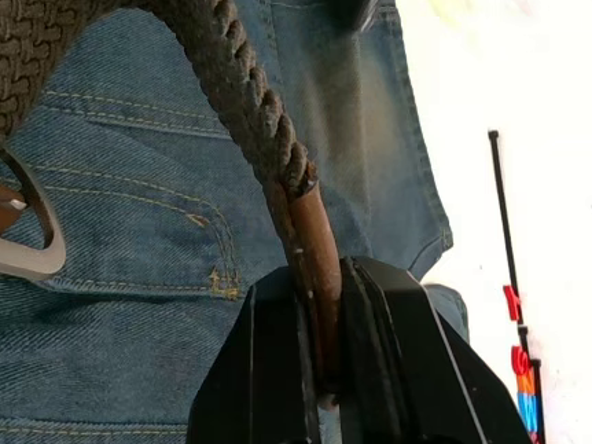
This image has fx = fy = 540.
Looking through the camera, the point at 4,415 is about 6 in away.
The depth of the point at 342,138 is 13 in.
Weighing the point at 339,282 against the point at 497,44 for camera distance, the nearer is the point at 339,282.
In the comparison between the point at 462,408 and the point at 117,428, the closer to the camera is the point at 462,408.
